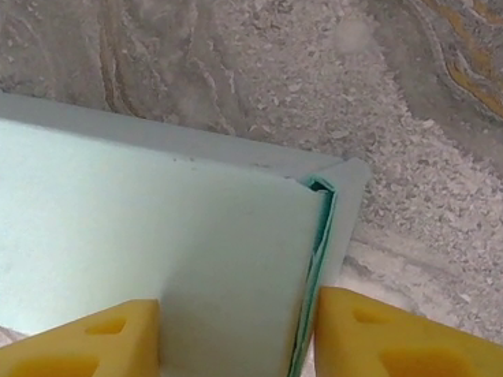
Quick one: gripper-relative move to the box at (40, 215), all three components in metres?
Left: 0.038 metres, up: 0.012 metres, forward: 0.015 metres
